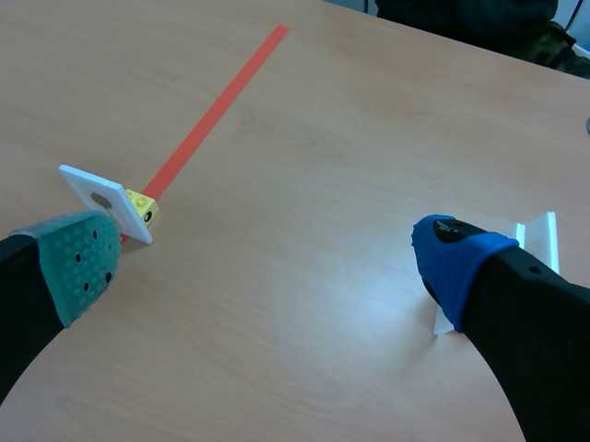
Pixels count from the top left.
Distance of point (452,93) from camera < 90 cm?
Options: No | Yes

Yes

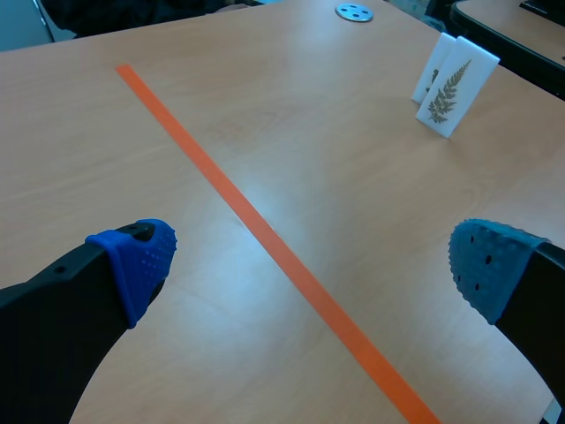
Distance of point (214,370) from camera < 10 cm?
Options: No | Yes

No

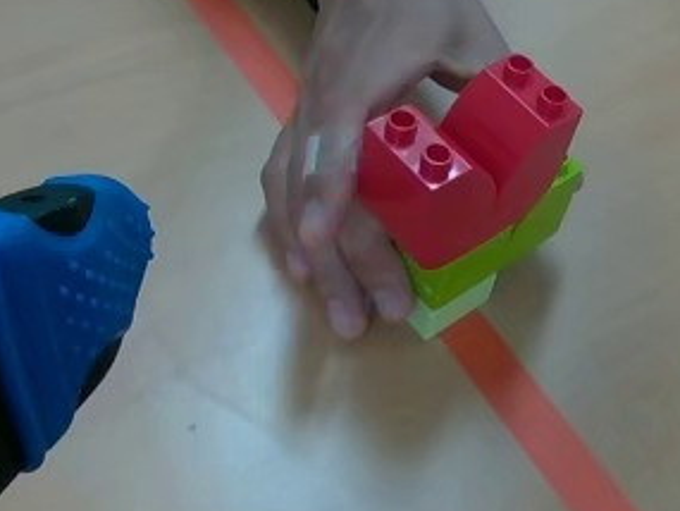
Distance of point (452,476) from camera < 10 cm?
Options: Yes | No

No

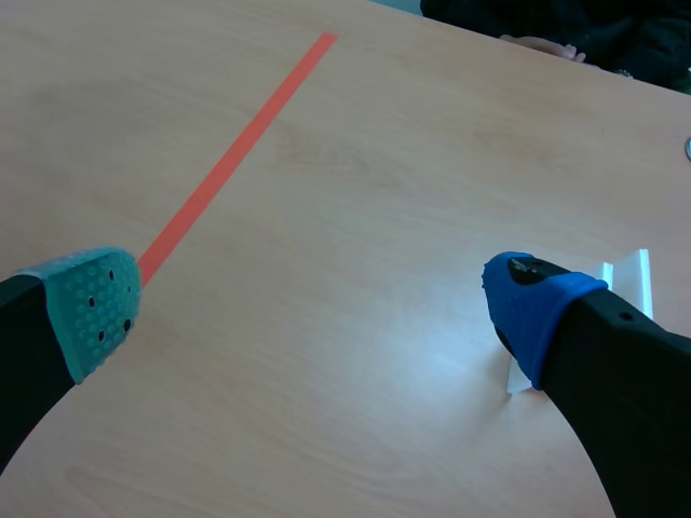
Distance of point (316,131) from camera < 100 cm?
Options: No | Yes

Yes

